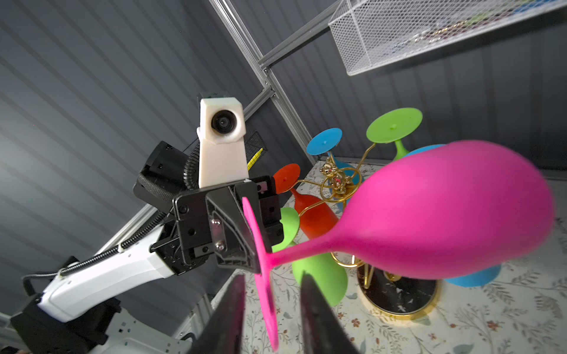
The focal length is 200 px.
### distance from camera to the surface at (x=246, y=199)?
Close to 5.2 inches.

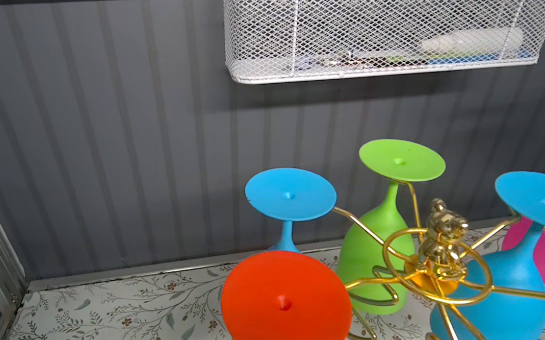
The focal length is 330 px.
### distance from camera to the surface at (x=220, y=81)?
Close to 19.9 inches.

